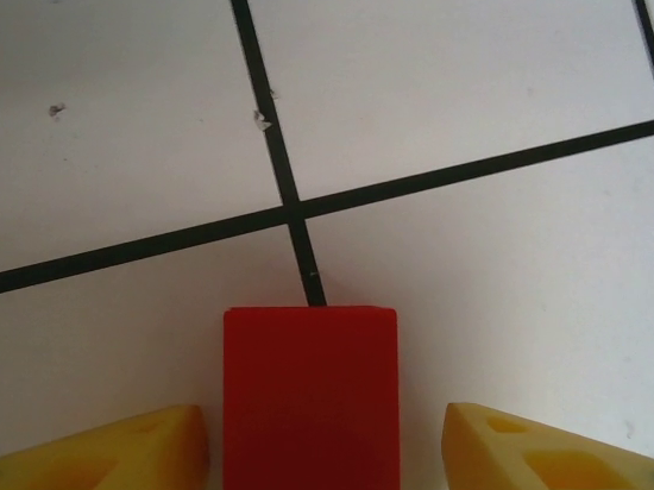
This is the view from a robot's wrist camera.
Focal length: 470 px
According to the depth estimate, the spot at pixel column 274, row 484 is 7.5 centimeters from the camera.
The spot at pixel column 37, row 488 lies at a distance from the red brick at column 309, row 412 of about 4.0 centimeters.
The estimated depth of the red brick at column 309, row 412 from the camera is 7.7 centimeters.
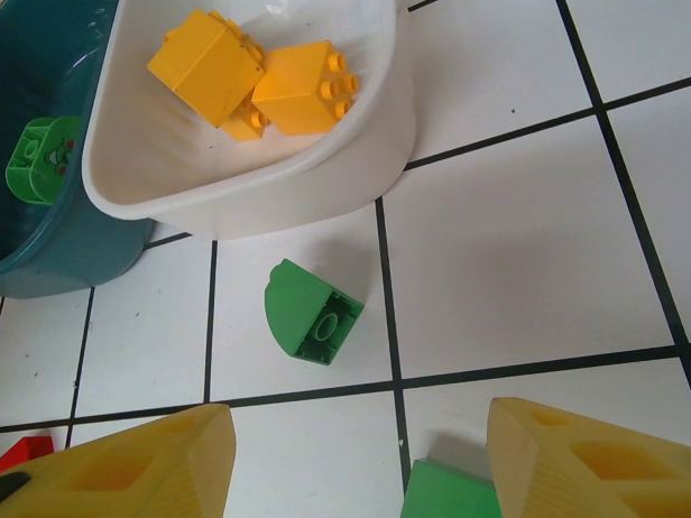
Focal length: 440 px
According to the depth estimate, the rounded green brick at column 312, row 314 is 17.2 centimeters from the camera.
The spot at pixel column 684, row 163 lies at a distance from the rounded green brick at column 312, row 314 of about 15.0 centimeters.
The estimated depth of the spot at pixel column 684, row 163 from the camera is 16.1 centimeters.
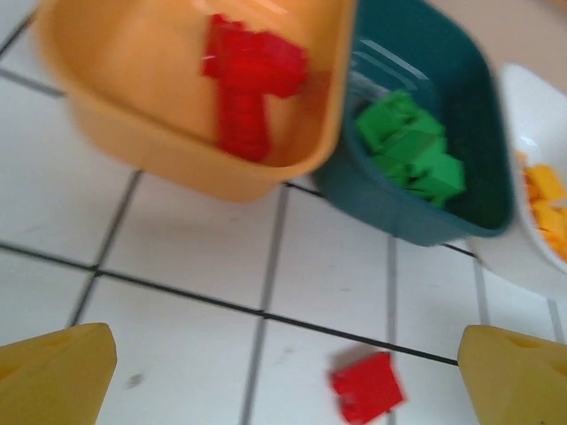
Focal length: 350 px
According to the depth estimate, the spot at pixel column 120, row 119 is 16.1 centimeters from the camera.
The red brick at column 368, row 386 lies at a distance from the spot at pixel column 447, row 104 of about 31.3 centimeters.
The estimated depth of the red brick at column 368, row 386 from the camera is 21.3 centimeters.
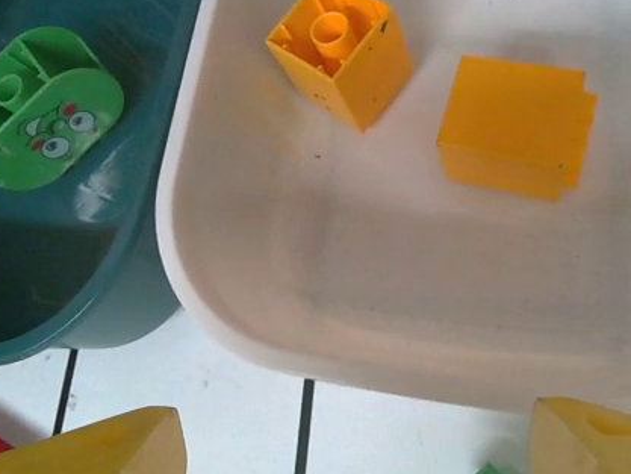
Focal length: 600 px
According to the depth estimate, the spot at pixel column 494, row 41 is 21.9 centimeters from the camera.
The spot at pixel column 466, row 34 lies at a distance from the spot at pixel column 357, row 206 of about 7.9 centimeters.
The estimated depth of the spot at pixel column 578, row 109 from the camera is 17.0 centimeters.
